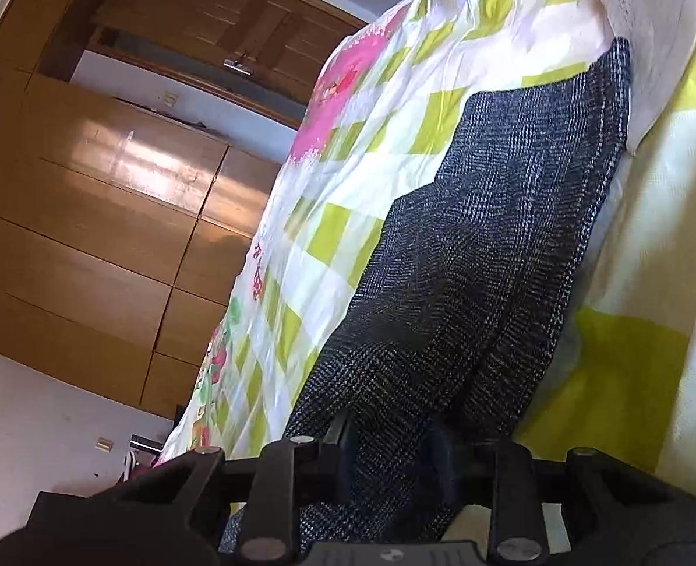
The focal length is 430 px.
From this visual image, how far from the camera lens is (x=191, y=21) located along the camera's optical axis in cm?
226.0

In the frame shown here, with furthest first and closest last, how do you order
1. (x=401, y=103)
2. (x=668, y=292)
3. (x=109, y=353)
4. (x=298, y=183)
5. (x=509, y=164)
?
(x=109, y=353), (x=298, y=183), (x=401, y=103), (x=509, y=164), (x=668, y=292)

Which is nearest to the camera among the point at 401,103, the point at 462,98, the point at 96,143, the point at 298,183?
the point at 462,98

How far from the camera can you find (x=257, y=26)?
2394 millimetres

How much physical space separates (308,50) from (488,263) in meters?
2.783

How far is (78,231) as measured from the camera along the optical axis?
207.3 cm

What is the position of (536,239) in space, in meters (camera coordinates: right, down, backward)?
(0.071, -0.017, -0.154)

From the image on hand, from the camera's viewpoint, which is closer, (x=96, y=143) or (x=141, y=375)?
(x=96, y=143)

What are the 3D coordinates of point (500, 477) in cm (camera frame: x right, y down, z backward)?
(2.9, 3.7, -7.3)

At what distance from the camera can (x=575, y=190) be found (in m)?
0.139

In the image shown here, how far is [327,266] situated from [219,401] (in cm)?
47.1

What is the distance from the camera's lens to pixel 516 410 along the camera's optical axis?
12.7 cm

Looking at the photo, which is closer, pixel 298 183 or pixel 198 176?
pixel 298 183

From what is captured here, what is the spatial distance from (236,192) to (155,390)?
126.6 centimetres

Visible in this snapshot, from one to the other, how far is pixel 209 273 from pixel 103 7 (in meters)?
1.969

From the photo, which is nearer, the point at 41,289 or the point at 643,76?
the point at 643,76

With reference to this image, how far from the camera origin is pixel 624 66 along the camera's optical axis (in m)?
0.114

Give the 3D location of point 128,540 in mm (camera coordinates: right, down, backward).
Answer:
(-34, 37, -51)

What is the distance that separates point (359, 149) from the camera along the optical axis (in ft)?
1.519

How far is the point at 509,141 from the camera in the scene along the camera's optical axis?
20.0 centimetres

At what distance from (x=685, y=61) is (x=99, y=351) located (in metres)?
2.726

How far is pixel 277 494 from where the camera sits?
7.0 cm

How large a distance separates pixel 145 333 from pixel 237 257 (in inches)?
27.55
